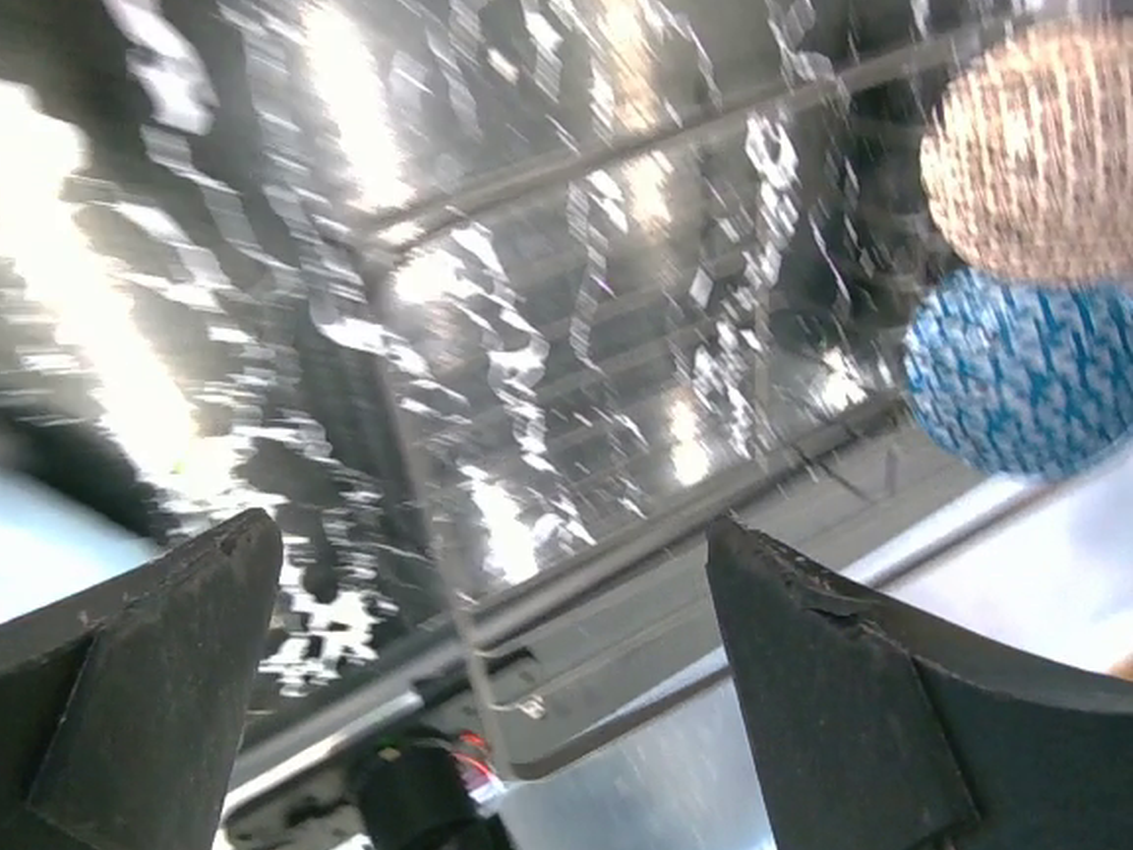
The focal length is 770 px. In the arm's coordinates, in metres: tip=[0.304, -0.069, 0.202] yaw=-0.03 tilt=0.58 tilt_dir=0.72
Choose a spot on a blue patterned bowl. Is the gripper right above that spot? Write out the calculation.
Blue patterned bowl: pixel (1017, 368)
Going straight down, the gripper lands at: (292, 267)
Error right in the image ≈ 0.355 m
Error up in the image ≈ -0.071 m
Image right, in the arm's axes = (cos(yaw), sin(yaw)) = (cos(-0.03), sin(-0.03)) = (1.000, -0.030)
Image up, in the arm's axes = (-sin(yaw), cos(yaw)) = (0.030, 1.000)
Move = error right × image right + error up × image up = 0.355 × (1.000, -0.030) + (-0.071) × (0.030, 1.000) = (0.353, -0.082) m
Target = tip + move = (0.304, -0.069) + (0.353, -0.082) = (0.657, -0.151) m
Distance to move = √(0.353² + (-0.082)²) = 0.362 m
Lined up (within 0.02 m)? 0.362 ≥ 0.02, so no
